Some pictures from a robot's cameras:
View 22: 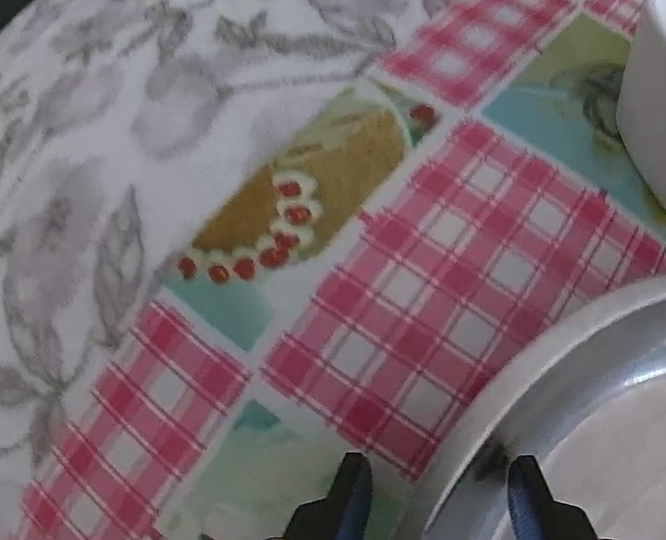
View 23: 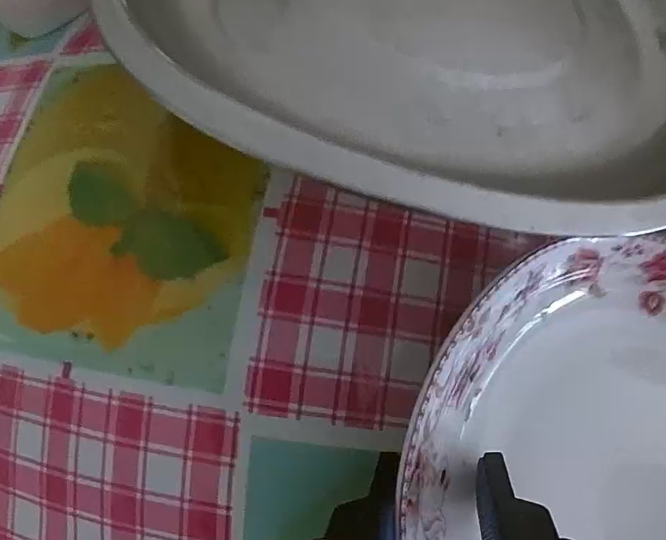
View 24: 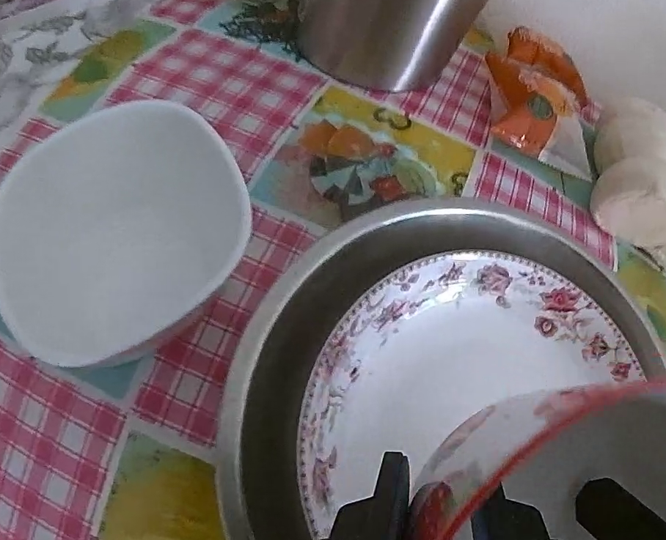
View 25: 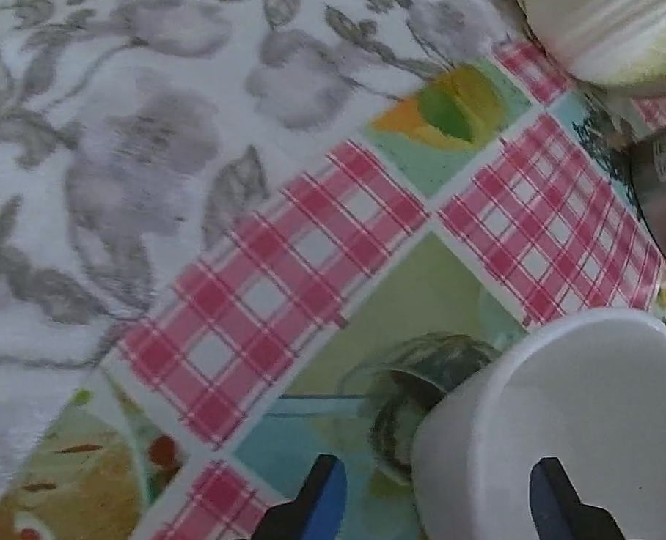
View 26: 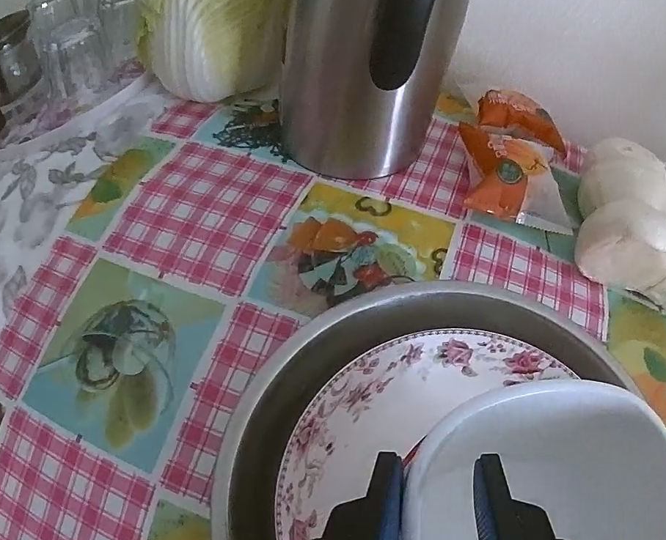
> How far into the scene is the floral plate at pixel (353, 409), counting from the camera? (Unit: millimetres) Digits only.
209
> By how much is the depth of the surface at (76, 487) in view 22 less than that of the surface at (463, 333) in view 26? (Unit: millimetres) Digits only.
92
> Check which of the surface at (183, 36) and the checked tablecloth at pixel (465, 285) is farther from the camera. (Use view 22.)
surface at (183, 36)
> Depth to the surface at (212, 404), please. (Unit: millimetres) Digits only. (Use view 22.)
134
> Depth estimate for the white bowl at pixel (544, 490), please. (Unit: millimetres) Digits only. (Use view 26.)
134
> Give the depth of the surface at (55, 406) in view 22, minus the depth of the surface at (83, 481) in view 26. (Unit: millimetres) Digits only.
-78
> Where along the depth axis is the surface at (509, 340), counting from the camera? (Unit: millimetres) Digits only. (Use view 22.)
132
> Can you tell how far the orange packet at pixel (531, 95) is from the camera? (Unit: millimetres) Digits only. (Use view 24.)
285
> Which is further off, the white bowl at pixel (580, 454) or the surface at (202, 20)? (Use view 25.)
surface at (202, 20)
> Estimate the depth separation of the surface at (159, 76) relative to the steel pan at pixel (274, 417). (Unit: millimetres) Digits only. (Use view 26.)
173
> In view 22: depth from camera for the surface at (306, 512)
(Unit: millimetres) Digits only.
88
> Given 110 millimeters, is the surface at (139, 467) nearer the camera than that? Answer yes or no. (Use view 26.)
no
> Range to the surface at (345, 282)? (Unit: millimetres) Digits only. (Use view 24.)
172
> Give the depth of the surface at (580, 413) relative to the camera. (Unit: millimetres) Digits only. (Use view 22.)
118
